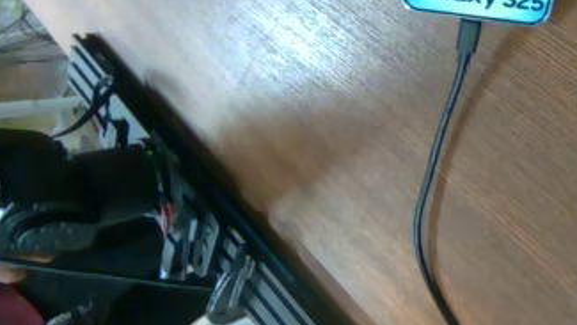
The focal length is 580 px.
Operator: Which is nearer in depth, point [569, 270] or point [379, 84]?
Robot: Point [569, 270]
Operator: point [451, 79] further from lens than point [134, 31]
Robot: No
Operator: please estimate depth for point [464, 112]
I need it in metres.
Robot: 0.305 meters
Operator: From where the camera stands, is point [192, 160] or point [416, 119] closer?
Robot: Point [416, 119]
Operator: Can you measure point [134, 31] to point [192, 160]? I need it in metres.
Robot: 0.149 meters
